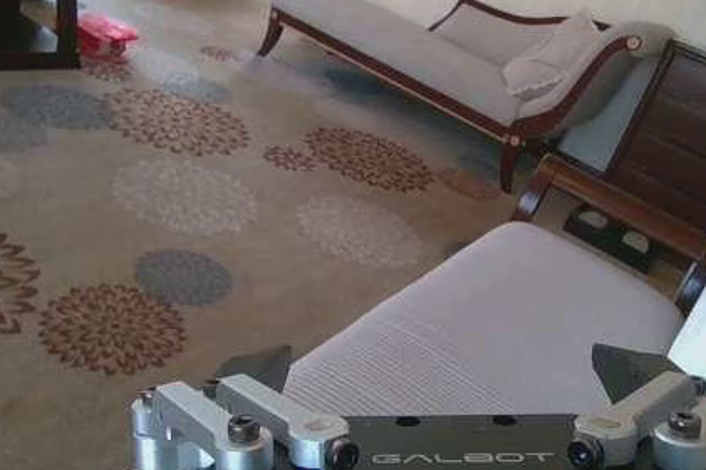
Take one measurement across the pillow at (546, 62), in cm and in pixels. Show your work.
Real size ~ 52.2 cm
Edges: (508, 91), (596, 26)
Size in pixels = sqrt((596 - 508)**2 + (91 - 26)**2) = 109 px
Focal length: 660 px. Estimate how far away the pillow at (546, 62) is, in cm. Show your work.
Depth = focal length * real size / size in pixels = 660 * 52.2 / 109 = 316.1 cm
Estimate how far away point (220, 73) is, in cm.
311.7
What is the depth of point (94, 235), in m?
1.729
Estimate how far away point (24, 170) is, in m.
1.883
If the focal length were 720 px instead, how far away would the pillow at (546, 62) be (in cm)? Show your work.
Depth = focal length * real size / size in pixels = 720 * 52.2 / 109 = 344.8 cm
